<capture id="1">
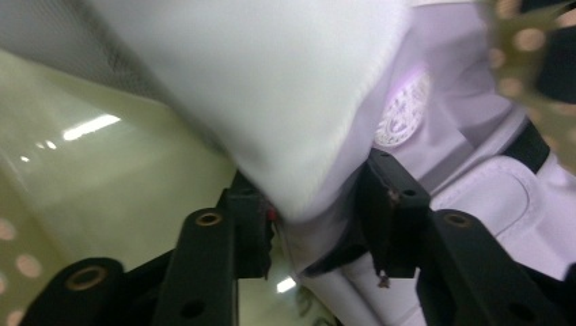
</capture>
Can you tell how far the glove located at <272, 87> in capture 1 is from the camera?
approximately 3.4 inches

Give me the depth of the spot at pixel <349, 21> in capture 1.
approximately 3.5 inches

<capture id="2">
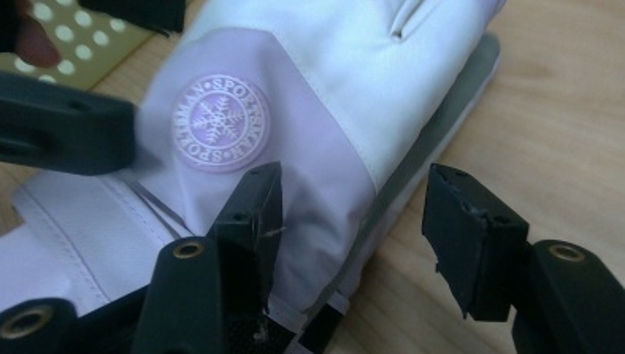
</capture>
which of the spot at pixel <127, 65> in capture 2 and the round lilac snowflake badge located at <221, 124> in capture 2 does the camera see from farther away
the spot at pixel <127, 65> in capture 2

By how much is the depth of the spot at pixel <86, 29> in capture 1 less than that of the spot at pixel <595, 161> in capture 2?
2.0 inches

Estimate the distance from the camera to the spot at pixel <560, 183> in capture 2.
approximately 5.4 inches

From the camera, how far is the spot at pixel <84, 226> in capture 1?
approximately 4.7 inches

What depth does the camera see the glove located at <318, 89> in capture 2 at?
approximately 3.7 inches

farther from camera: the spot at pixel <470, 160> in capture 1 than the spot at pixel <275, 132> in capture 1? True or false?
true

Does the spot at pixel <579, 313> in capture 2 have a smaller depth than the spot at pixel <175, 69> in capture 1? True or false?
true

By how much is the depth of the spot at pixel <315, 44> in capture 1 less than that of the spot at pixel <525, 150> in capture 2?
2.5 inches

